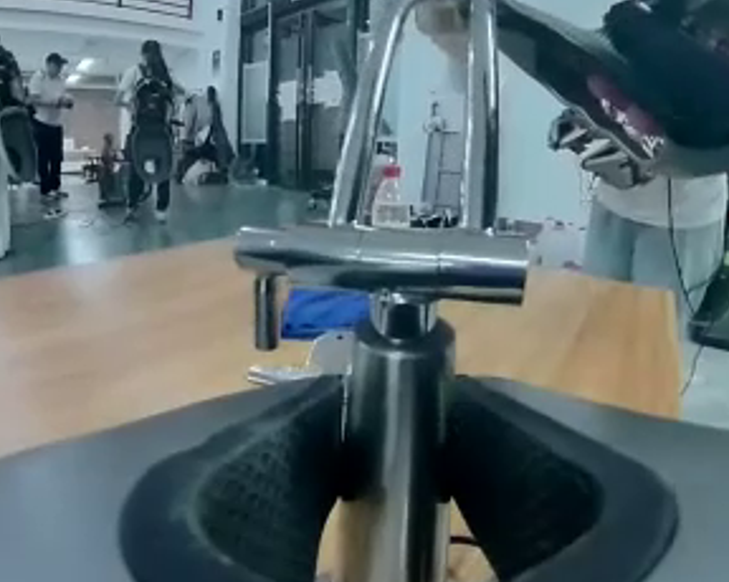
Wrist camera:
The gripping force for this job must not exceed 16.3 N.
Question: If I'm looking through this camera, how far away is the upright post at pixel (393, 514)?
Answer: The camera is separated from the upright post at pixel (393, 514) by 4.0 inches.

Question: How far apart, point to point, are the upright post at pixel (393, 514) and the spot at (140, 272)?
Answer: From the upright post at pixel (393, 514) to the spot at (140, 272) it is 31.6 inches.

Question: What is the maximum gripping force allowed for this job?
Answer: 16.3 N

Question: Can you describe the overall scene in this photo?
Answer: A shiny metal fixture with a horizontal bar and an upright post stands in the middle of the view, between two dark gripper pads, with a wooden tabletop behind it. Beyond the table is a large indoor room with a greenish floor, where several people are standing in the background. Another person is close by on the right, partly cut off by the frame.

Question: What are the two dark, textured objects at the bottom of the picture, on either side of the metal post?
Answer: The gripper's fingers

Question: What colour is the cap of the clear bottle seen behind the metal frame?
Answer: Red

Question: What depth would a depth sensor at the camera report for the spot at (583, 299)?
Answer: From the viewpoint of this photo, the spot at (583, 299) is 25.7 inches away.

